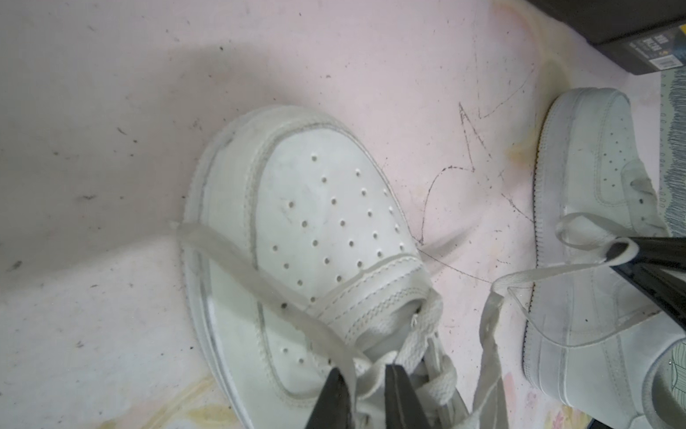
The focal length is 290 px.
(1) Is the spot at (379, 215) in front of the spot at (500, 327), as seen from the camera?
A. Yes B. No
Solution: A. Yes
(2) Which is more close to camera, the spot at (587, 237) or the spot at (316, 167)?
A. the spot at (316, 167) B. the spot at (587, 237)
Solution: A. the spot at (316, 167)
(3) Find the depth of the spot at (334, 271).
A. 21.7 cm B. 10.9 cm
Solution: B. 10.9 cm
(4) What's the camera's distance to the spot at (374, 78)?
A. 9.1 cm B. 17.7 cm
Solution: B. 17.7 cm
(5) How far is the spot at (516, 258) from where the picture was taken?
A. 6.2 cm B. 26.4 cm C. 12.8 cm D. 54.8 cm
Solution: B. 26.4 cm
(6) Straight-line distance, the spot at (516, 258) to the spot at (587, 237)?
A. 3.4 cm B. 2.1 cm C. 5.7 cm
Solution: C. 5.7 cm
